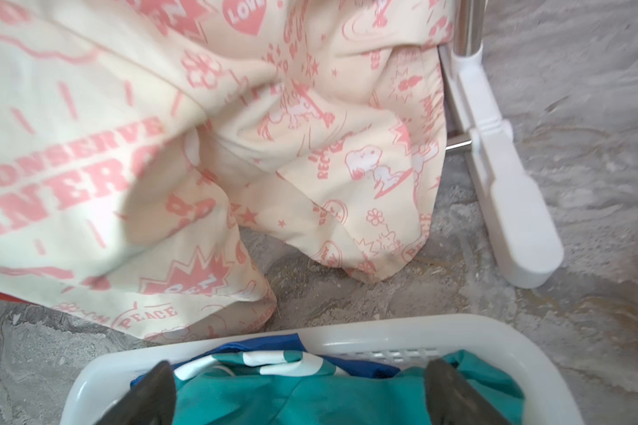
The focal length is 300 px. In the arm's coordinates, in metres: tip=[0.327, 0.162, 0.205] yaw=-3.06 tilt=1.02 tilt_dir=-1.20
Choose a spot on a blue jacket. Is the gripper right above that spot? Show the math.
Blue jacket: pixel (264, 344)
Going straight down, the gripper lands at: (374, 379)
Error right in the picture ≈ -0.060 m
Error up in the picture ≈ 0.017 m
Picture right, in the arm's axes = (cos(yaw), sin(yaw)) = (cos(-3.06), sin(-3.06)) = (-0.997, -0.082)
Picture up, in the arm's axes = (-sin(yaw), cos(yaw)) = (0.082, -0.997)
Move = error right × picture right + error up × picture up = -0.060 × (-0.997, -0.082) + 0.017 × (0.082, -0.997) = (0.061, -0.012) m
Goal = tip + move = (0.327, 0.162) + (0.061, -0.012) = (0.388, 0.150) m
Length of the move = √(0.061² + (-0.012)²) = 0.062 m
Lined up (within 0.02 m)? 0.062 ≥ 0.02, so no
